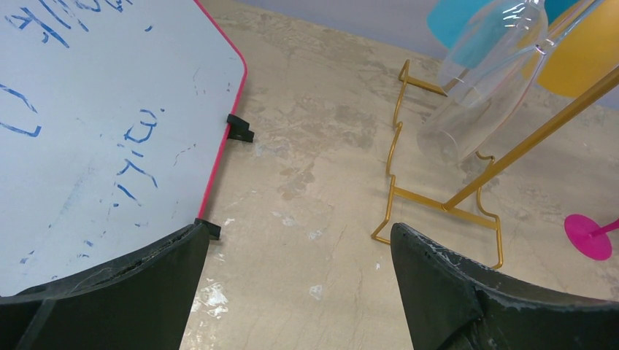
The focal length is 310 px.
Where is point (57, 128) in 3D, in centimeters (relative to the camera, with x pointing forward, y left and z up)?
(24.1, 20.0, 3.8)

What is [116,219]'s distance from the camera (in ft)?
0.881

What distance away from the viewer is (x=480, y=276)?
8.3cm

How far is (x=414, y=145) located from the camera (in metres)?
0.510

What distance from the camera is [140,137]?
0.989 feet

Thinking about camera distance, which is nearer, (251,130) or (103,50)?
(103,50)

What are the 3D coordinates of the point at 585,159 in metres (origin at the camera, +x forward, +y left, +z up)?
(0.577, -0.504, 0.035)

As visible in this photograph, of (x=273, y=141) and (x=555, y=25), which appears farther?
(x=273, y=141)

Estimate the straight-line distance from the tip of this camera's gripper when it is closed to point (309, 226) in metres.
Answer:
0.254

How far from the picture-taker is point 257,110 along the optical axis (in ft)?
1.586

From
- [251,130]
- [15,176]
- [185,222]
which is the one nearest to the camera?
[15,176]

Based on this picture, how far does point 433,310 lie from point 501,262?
0.377m

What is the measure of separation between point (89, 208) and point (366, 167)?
0.340 metres

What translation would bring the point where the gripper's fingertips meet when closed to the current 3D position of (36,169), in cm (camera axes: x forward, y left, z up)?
(7.7, 19.4, 3.1)

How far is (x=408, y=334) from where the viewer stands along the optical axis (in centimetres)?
35.2

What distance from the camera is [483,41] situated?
281 mm

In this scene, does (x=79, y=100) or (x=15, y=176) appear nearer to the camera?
(x=15, y=176)

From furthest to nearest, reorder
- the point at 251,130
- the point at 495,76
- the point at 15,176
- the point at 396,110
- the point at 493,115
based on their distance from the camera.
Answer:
the point at 396,110, the point at 251,130, the point at 493,115, the point at 495,76, the point at 15,176

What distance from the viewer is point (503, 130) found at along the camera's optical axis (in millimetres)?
574

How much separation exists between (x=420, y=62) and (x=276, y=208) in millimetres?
450

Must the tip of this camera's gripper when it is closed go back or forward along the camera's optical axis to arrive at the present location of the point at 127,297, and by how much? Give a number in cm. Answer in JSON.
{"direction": "back", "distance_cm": 6.4}

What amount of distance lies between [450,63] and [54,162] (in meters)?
0.366

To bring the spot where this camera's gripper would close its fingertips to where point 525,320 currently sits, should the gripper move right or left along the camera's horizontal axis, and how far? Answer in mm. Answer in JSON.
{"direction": "right", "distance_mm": 45}

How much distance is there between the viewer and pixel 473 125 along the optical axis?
297mm

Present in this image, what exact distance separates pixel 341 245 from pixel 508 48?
0.876 ft

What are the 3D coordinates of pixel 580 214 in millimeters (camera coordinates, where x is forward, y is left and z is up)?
(501, -431, -59)

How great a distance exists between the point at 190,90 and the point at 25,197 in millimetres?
199
